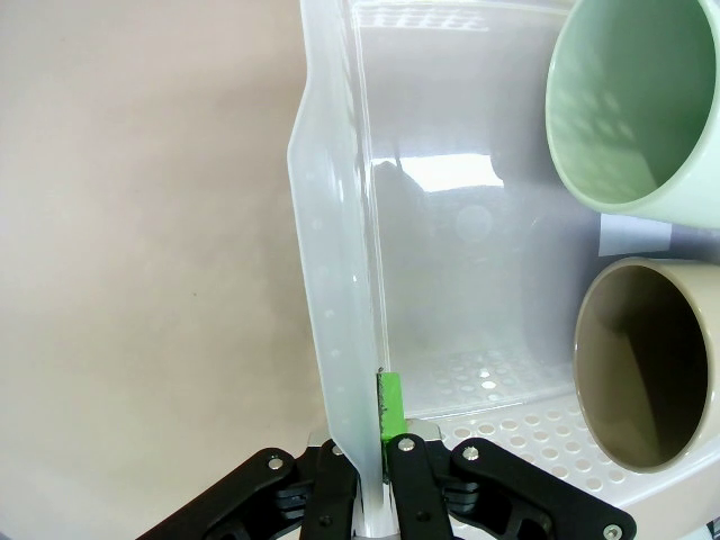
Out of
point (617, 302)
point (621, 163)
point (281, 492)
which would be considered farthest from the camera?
point (617, 302)

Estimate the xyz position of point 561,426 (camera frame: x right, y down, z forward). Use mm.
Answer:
(108, 76, 181)

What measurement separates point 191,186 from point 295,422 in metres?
0.122

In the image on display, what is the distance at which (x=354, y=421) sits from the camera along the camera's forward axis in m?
0.094

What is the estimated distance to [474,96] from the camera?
0.504 feet

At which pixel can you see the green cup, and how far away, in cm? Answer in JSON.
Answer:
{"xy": [636, 101], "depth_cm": 13.6}

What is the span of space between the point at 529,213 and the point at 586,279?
0.051 m

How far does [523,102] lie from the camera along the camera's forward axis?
0.511 ft

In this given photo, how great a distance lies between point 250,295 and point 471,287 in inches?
3.89

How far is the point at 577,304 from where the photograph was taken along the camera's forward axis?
184 mm

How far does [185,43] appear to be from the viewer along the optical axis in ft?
0.445

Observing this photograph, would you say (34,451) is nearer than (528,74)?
No

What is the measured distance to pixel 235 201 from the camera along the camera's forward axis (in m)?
0.158

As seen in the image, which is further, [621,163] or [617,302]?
[617,302]

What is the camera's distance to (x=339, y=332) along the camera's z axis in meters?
0.088

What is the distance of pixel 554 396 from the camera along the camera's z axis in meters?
0.199

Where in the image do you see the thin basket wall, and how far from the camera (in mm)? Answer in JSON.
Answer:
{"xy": [334, 282], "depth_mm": 85}

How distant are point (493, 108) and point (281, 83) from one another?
0.088 metres

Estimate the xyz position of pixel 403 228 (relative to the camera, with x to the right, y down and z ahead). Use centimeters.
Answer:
(2.2, -2.1, 16.9)
